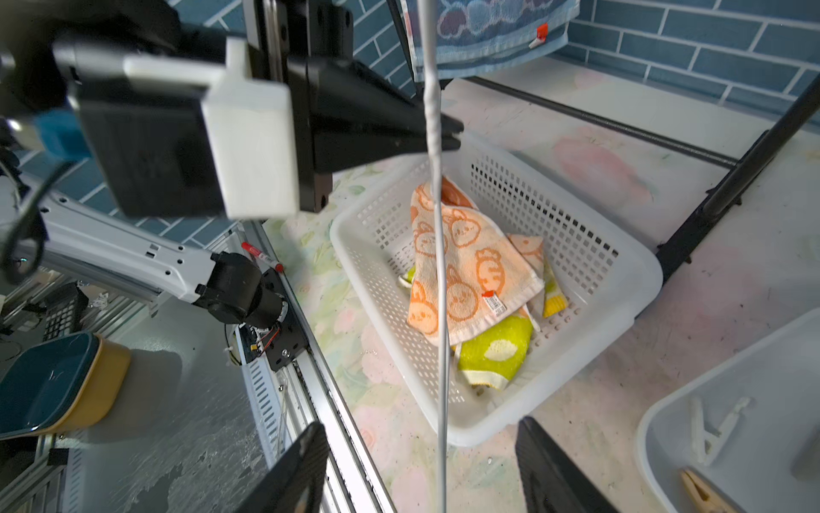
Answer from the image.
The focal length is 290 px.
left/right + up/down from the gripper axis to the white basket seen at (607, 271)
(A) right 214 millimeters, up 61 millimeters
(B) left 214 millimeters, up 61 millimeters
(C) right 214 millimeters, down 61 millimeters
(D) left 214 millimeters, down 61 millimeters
C
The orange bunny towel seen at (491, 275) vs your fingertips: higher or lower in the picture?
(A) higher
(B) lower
A
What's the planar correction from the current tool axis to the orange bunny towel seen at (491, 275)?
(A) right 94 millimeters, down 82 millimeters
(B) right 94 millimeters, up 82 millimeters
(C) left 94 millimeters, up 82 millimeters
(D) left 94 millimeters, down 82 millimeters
A
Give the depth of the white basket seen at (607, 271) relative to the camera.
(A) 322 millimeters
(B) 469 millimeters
A
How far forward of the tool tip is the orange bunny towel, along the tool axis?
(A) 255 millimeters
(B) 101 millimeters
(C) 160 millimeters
A
